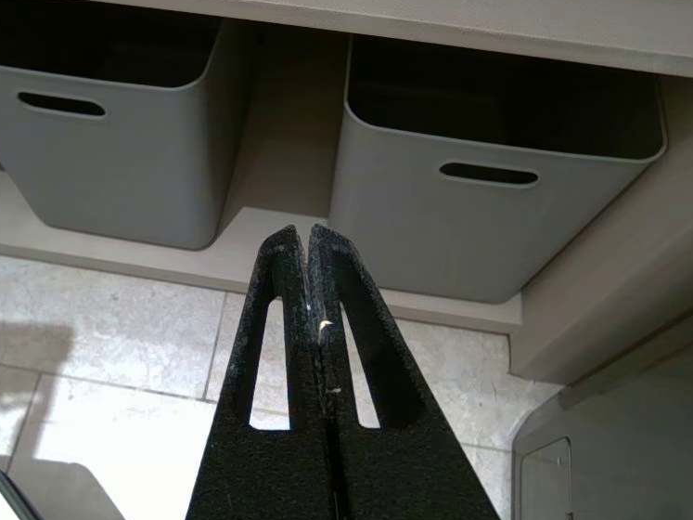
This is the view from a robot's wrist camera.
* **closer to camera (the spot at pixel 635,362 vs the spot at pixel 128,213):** The spot at pixel 635,362
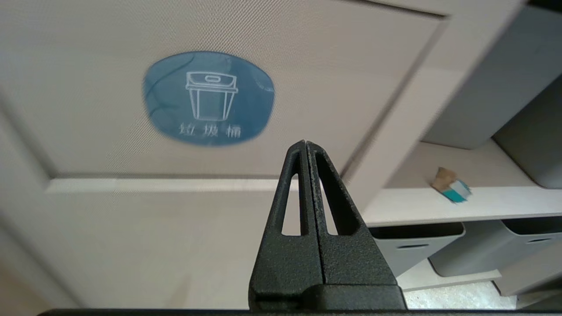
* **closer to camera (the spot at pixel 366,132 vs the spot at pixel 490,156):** The spot at pixel 366,132
